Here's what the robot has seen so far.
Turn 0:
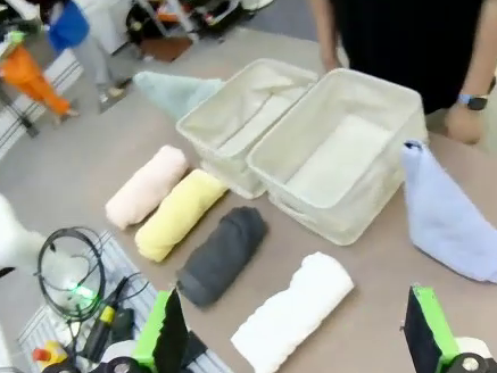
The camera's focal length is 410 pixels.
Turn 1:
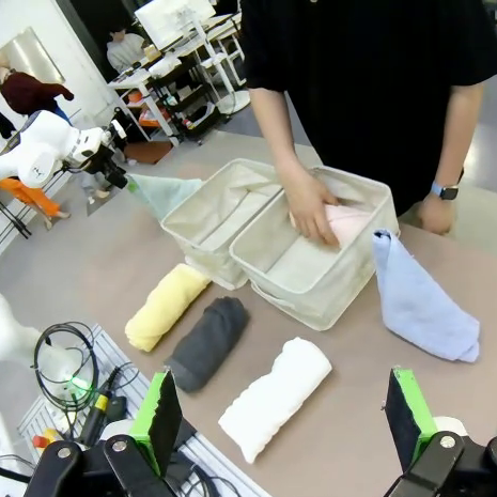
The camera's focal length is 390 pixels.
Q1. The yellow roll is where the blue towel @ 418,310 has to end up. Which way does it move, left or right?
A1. left

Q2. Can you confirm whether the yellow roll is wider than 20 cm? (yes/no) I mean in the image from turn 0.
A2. no

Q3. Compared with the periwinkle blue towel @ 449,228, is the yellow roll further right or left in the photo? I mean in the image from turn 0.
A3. left

